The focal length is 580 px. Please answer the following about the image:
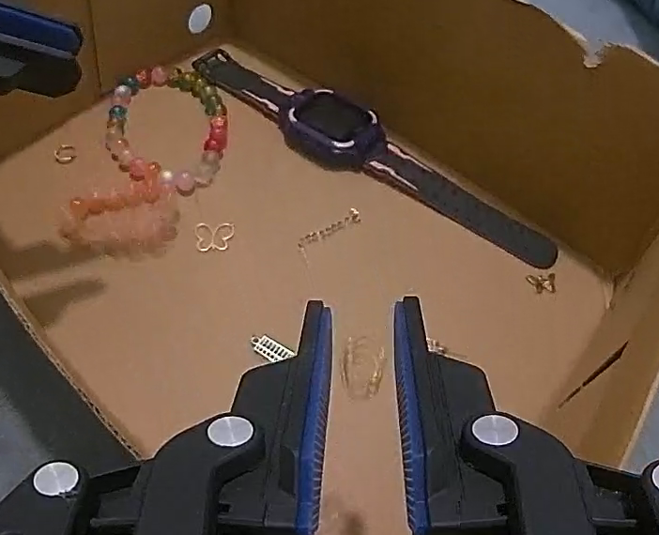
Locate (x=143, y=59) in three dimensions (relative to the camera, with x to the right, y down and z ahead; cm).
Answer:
(-11.2, -11.9, 31.1)

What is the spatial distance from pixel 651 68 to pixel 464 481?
0.623 feet

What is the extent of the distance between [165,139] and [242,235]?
77mm

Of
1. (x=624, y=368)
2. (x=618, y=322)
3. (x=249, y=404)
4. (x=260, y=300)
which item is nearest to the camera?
(x=249, y=404)

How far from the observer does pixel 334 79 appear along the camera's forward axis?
0.312 metres

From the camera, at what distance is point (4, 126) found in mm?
261

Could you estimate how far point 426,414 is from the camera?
0.087m

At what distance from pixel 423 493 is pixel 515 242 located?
215mm

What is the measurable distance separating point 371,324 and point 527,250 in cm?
8.8

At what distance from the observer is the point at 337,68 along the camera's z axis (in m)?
0.307

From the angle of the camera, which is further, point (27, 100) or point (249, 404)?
point (27, 100)

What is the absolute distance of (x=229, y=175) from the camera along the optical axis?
28.2cm

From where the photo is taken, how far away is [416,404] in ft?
0.299

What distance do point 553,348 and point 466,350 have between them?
0.041m

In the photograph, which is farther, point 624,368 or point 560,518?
point 624,368

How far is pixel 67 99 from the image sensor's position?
0.285m

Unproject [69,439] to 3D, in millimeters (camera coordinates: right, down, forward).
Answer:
(-100, 69, 200)

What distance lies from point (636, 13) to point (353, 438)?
471mm

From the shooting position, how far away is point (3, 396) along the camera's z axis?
0.204 m

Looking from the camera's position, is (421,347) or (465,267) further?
(465,267)

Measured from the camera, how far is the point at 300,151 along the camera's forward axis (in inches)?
11.64

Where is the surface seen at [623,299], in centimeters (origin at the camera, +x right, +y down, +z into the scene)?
(12.2, 1.7, 21.8)

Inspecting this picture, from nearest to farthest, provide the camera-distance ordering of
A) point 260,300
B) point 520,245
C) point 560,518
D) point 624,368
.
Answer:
1. point 560,518
2. point 624,368
3. point 260,300
4. point 520,245
